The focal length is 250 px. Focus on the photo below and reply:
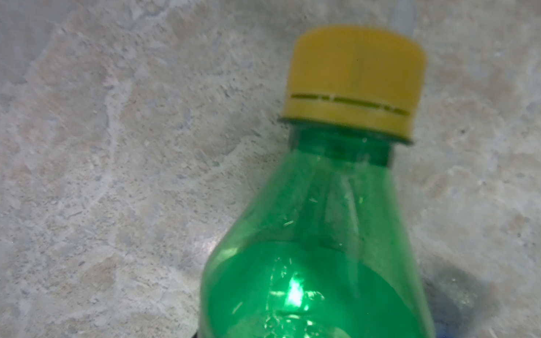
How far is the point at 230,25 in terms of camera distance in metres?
0.092

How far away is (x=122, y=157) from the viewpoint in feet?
0.346

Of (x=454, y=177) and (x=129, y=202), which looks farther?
(x=129, y=202)

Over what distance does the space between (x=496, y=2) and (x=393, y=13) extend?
0.032 m

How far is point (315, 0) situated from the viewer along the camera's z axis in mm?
86

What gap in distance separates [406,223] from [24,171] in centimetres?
16.0

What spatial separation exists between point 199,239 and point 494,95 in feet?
0.403

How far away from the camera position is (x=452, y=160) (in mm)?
87

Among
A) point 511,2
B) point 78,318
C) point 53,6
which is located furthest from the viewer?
point 78,318

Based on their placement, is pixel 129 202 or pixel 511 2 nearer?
pixel 511 2

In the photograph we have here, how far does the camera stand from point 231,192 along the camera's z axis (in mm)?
101

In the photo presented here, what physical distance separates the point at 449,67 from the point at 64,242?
0.170 metres

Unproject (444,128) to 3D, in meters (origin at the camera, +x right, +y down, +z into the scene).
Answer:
(0.063, -0.013, 0.086)

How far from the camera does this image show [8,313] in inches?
5.02

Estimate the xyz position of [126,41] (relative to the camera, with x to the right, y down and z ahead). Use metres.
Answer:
(-0.052, -0.043, 0.098)

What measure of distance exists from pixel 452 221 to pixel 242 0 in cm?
10.8

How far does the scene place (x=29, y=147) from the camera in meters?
0.111

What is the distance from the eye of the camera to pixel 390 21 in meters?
0.084

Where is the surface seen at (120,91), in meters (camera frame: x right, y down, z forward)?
(-0.057, -0.027, 0.101)

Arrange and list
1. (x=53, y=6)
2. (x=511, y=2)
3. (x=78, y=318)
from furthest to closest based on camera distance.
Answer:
(x=78, y=318) → (x=53, y=6) → (x=511, y=2)

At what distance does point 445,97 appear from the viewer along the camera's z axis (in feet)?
0.277

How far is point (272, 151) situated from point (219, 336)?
6.1cm
